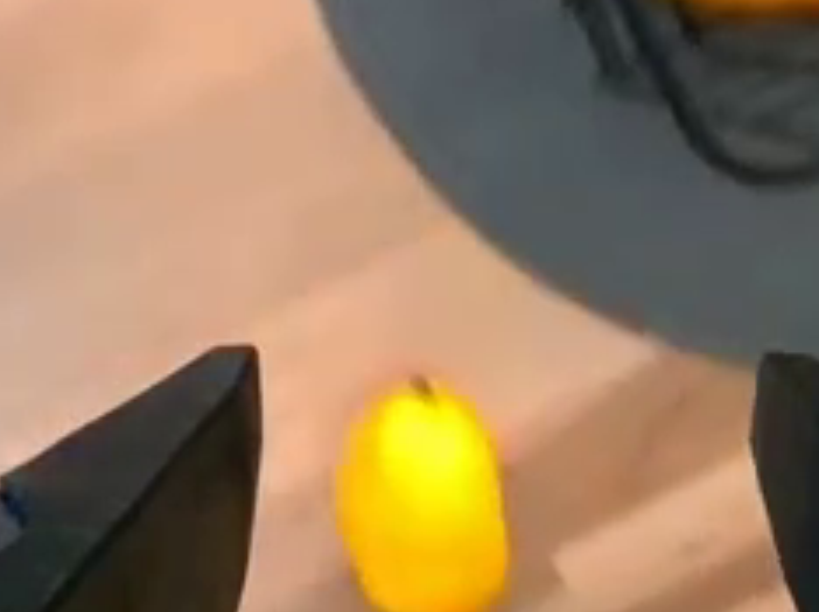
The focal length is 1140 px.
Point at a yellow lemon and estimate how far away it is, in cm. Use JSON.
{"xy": [414, 480], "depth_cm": 30.5}
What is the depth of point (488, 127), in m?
0.346
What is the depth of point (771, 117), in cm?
35.5
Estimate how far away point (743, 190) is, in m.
0.354
